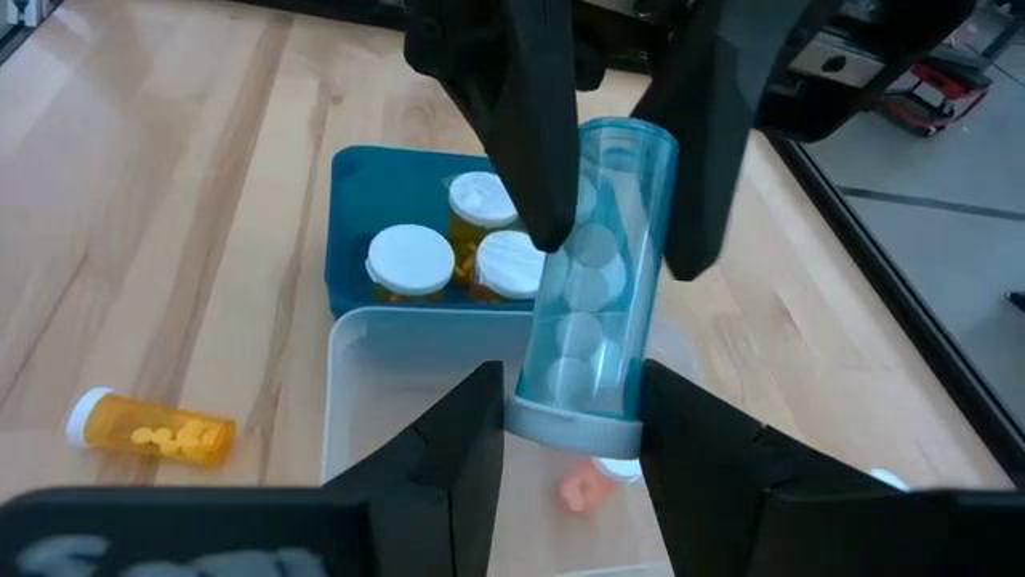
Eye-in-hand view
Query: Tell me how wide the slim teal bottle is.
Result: Somewhere near 2.1 centimeters.
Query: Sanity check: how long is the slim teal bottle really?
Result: Roughly 6.4 centimeters at its longest.
